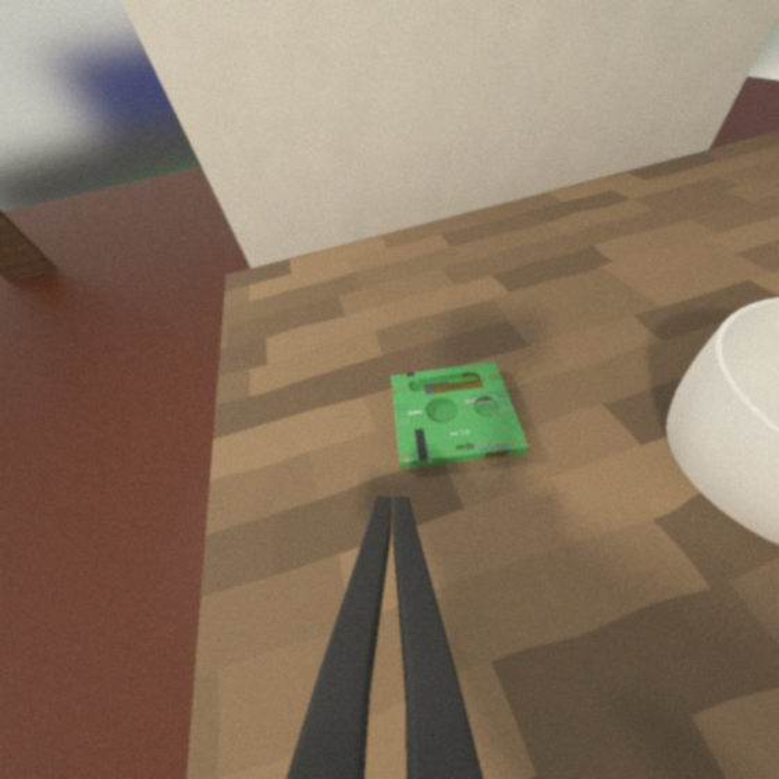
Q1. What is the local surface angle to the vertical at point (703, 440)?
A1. 6 degrees

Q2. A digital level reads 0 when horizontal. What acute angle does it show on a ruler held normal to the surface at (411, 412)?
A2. 90 degrees

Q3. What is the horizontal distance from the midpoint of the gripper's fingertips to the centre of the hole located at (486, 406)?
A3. 11cm

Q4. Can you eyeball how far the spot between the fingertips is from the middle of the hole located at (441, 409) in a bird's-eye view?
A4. 9cm

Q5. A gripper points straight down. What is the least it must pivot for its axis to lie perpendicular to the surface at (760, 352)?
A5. 82 degrees

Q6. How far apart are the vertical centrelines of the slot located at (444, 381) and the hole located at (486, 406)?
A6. 4cm

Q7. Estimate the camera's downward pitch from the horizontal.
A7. 50 degrees

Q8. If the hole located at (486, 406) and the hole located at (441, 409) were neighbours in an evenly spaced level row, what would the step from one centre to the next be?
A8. 3cm

